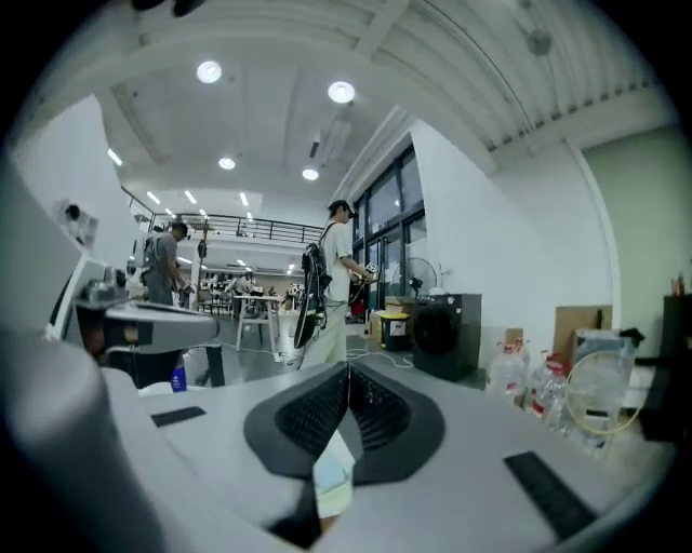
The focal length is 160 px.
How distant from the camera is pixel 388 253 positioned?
4.070m

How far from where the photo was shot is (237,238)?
16.152 feet

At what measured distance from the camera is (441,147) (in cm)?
217.3

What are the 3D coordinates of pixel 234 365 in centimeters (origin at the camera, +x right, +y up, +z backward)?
(-125.3, -93.3, -144.8)

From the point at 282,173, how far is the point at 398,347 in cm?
715.6

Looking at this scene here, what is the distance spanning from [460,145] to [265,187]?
6.658 metres

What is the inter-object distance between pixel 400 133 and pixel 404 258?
313.0cm

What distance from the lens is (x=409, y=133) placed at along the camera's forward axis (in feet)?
9.623

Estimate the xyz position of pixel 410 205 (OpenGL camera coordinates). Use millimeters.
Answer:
(1410, 1718, -3438)

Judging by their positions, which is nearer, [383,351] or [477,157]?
[477,157]

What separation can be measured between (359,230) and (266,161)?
4.435m

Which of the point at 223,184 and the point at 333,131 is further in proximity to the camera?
the point at 223,184

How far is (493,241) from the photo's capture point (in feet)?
5.250

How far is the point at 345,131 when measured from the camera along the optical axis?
351.8 centimetres

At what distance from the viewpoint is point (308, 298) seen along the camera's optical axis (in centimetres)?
114.9

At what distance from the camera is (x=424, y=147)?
2.538 m

